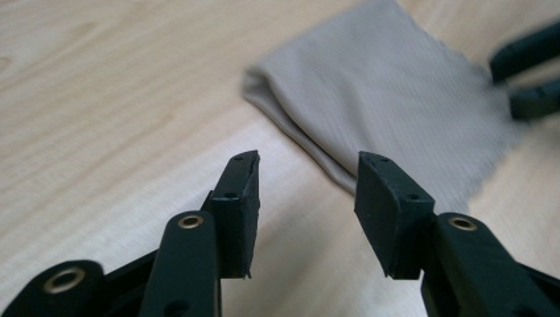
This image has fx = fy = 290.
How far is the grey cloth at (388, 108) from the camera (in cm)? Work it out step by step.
Actual size ~ 13.1 cm
Edge pixels: (295, 38), (481, 179)
Size in the image = sqrt((481 - 295)**2 + (179 - 38)**2) = 233 px
Distance = focal length * actual size / size in the image = 290 * 13.1 / 233 = 16.3 cm
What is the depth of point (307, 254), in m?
0.120
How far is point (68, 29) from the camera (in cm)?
17.8
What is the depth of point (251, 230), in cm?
8.4
